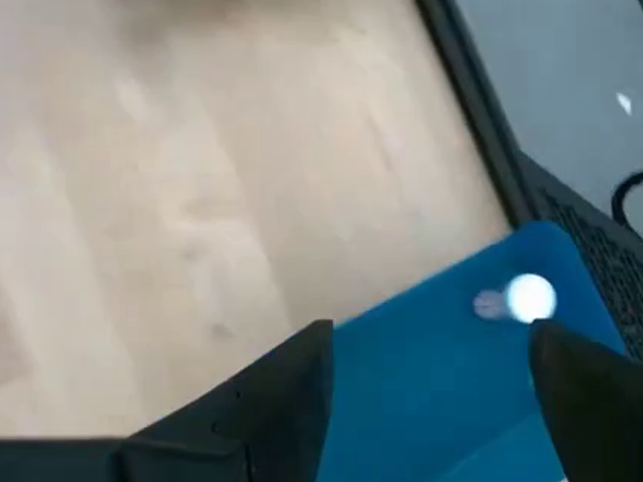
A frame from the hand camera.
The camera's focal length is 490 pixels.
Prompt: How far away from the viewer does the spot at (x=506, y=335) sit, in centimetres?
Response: 31.1 cm.

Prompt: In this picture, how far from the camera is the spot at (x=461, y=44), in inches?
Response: 12.8 in.

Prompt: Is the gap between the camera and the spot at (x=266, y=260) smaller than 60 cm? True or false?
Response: True.

